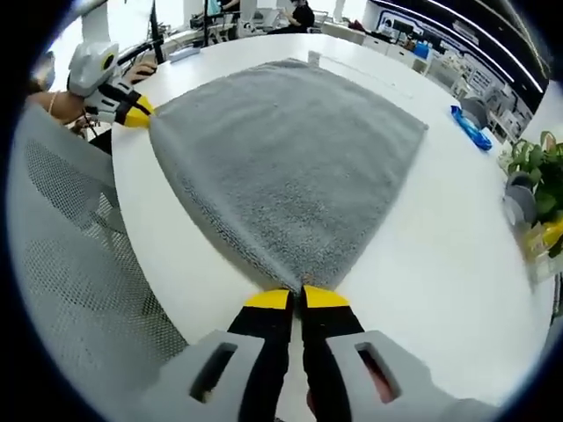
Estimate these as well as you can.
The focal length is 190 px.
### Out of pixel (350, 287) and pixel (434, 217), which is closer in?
pixel (350, 287)

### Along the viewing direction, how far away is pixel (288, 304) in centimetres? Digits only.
9.2

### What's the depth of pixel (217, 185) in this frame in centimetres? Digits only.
15.7

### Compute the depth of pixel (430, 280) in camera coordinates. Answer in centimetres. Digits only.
12.8

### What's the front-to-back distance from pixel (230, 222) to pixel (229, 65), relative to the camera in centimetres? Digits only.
19.1

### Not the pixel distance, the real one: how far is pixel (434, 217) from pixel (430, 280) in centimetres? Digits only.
7.2

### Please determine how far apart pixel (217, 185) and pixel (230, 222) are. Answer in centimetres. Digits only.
4.0

